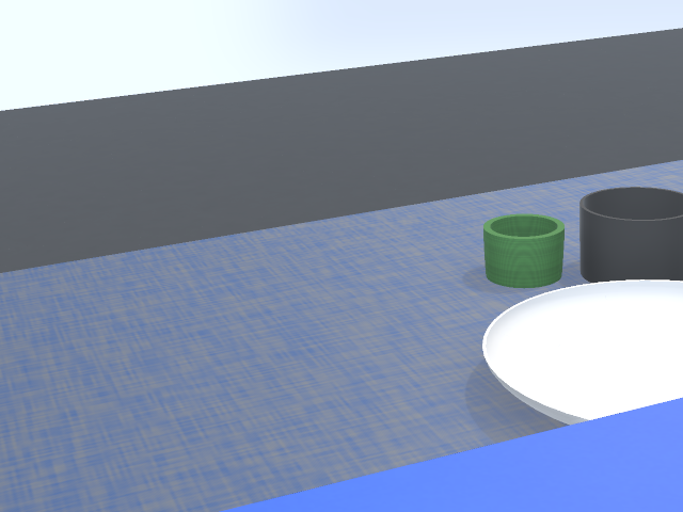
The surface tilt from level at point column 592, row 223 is 89 deg.
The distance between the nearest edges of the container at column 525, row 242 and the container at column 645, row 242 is 1.0 centimeters.
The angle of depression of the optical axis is 19 deg.
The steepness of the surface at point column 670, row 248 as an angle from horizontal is 89 deg.
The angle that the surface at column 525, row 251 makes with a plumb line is 2 deg.
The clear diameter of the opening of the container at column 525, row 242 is 4.2 centimeters.
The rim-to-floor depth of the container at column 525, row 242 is 2.7 centimeters.
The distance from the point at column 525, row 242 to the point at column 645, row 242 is 7.1 centimeters.
